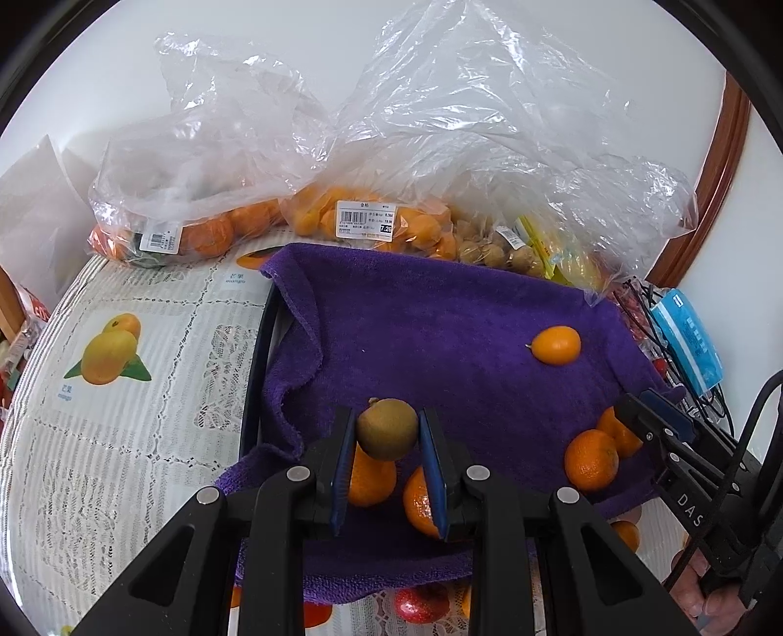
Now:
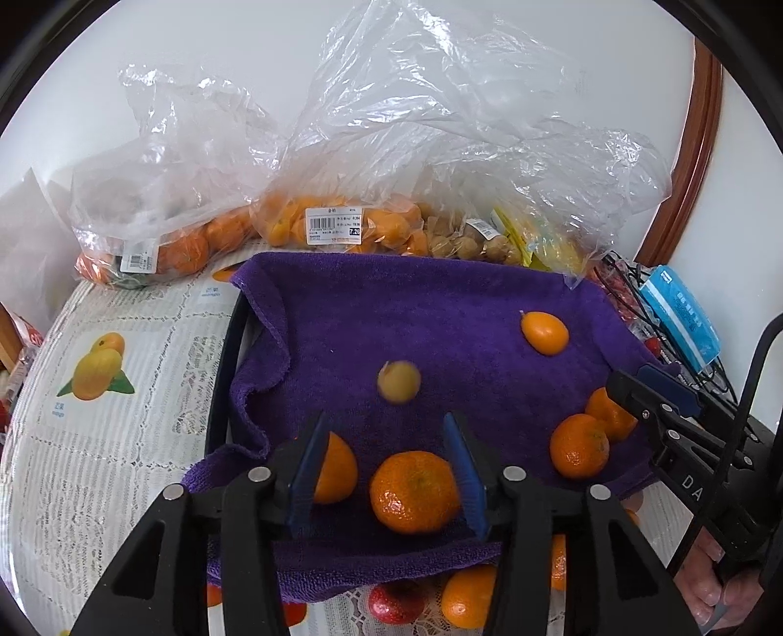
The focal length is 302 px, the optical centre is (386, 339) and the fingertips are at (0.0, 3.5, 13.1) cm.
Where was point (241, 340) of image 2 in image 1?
[272, 333]
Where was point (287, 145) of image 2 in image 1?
[336, 136]
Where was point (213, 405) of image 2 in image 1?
[245, 402]
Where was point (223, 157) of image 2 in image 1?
[266, 141]
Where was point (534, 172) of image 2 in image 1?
[569, 190]
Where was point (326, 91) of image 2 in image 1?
[379, 85]
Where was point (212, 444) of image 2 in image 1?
[246, 444]
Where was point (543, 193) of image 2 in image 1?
[576, 212]
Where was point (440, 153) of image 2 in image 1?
[480, 160]
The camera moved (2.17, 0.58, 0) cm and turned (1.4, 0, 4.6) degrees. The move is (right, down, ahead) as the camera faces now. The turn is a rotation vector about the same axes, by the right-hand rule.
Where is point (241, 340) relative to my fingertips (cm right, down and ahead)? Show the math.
Match in image 1: (272, 333)
Lens distortion: too large to triangulate
Depth by eye ≈ 17.2 cm
Right of the camera ≈ -9.0 cm
Down from the camera ≈ 0.1 cm
Offset = (right, down, depth) - fingertips = (-9.0, 0.1, 17.2) - (0.0, 3.5, 13.1) = (-9.0, -3.4, 4.1) cm
Would the fingertips close on that exact spot? no
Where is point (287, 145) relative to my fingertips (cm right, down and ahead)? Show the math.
Match in image 1: (336, 136)
Lens distortion: too large to triangulate
Depth by eye ≈ 14.8 cm
Right of the camera ≈ -6.0 cm
Down from the camera ≈ -11.7 cm
Offset = (right, down, depth) - fingertips = (-6.0, -11.7, 14.8) - (0.0, 3.5, 13.1) = (-6.0, -15.2, 1.7) cm
Would the fingertips close on that exact spot? no
